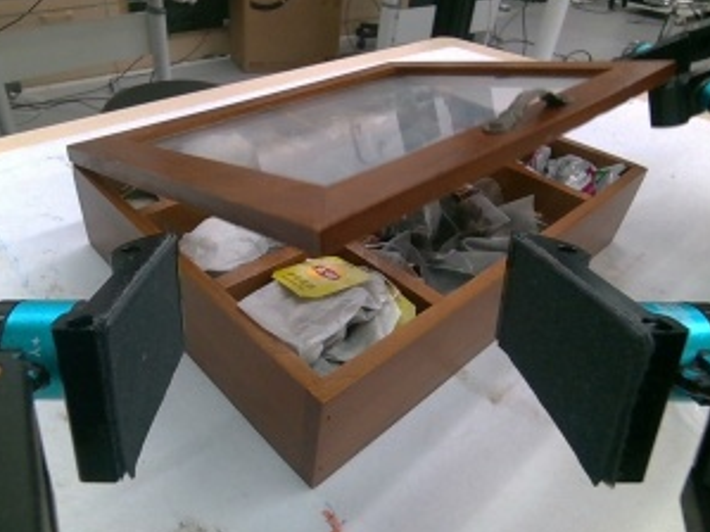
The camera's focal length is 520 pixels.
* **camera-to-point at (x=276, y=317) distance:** 0.181m
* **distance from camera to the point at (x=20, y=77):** 1.511m
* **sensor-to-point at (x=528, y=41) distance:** 2.940m
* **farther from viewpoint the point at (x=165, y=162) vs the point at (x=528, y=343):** the point at (x=165, y=162)
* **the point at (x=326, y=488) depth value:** 0.188m
